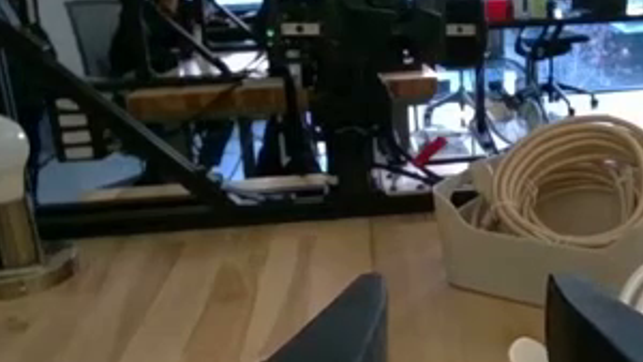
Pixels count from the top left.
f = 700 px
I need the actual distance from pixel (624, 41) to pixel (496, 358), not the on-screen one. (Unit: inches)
162.7 inches
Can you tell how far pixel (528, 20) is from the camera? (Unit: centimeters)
365.7 centimeters
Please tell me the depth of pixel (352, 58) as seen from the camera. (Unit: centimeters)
56.7 centimeters
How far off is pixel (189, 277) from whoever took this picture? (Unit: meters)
0.641 meters
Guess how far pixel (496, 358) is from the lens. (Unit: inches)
17.8 inches
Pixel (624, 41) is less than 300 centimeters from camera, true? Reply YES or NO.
NO
